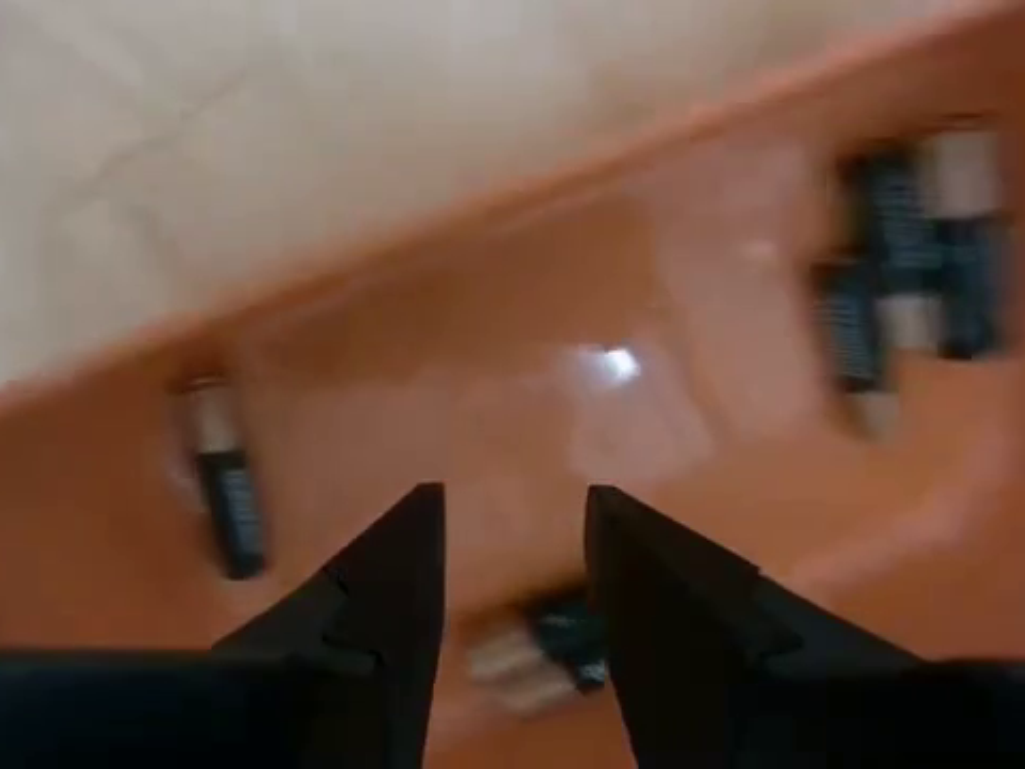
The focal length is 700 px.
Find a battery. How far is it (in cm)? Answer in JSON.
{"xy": [206, 396], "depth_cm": 13.9}
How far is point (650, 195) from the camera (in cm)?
13.9
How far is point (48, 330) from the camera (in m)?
0.134
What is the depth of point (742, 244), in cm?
14.4
